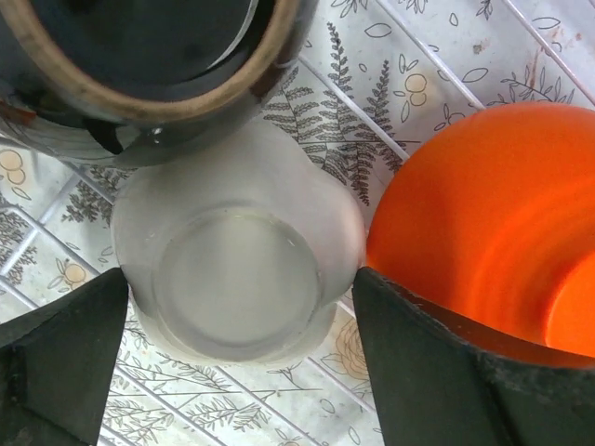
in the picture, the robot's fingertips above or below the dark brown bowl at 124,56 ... below
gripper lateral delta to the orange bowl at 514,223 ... right by 7.9 centimetres
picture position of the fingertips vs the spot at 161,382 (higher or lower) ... higher
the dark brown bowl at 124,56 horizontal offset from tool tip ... left by 2.0 centimetres
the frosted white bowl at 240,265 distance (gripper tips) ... 3.0 centimetres
